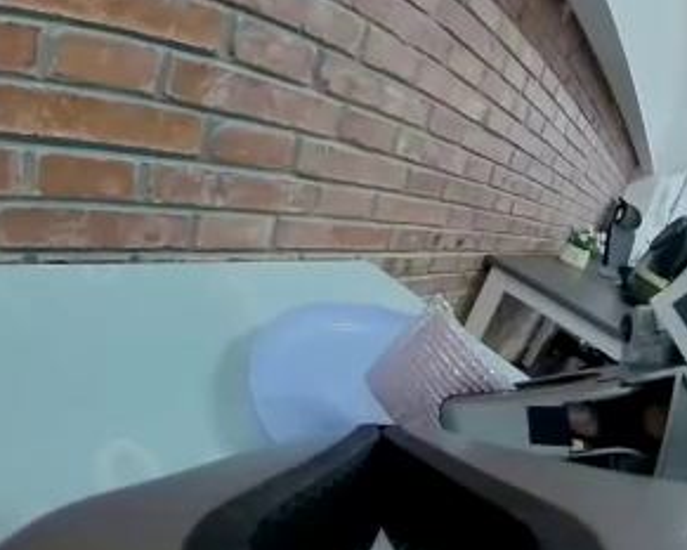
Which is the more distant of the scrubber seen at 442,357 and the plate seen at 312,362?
The plate

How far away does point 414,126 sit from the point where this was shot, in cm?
56.7 cm

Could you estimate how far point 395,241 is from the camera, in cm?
68.2 cm

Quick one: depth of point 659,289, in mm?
878 mm

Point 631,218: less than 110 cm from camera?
No

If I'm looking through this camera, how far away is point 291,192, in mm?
490 mm

